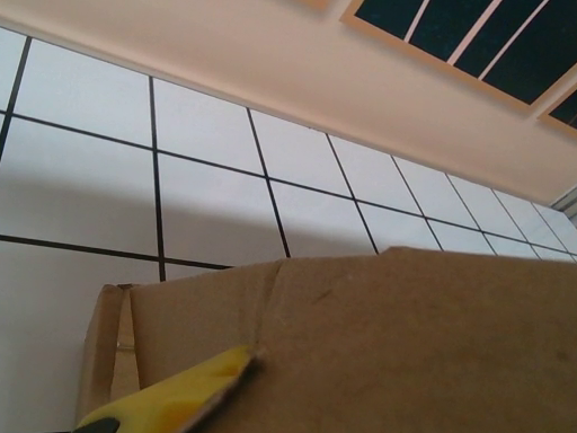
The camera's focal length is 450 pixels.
**Question:** depth from camera for the point at (35, 36)
1: 21.9 cm
2: 34.3 cm
**Answer:** 2

**Question:** Report the depth value at the point at (284, 250).
1: 16.9 cm
2: 33.8 cm
**Answer:** 2

**Question:** When you look at this photo, can you tell me which of the two, the point at (318, 192) or the point at (574, 28), is positioned farther away from the camera that took it?
1: the point at (574, 28)
2: the point at (318, 192)
**Answer:** 1

**Question:** Would you say the point at (255, 60) or the point at (310, 222) is farther from the camera?
1: the point at (255, 60)
2: the point at (310, 222)
**Answer:** 1

